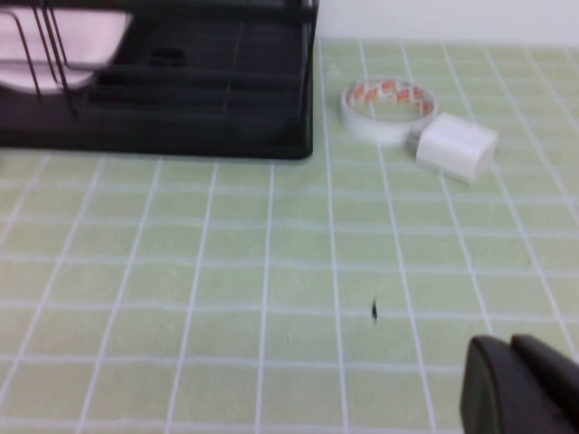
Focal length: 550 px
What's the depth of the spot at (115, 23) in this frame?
484 mm
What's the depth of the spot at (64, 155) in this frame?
463 mm
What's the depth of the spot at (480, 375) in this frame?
106 mm
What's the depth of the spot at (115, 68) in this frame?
493 mm
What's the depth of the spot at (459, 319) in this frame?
354 mm
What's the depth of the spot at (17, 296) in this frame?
356 mm
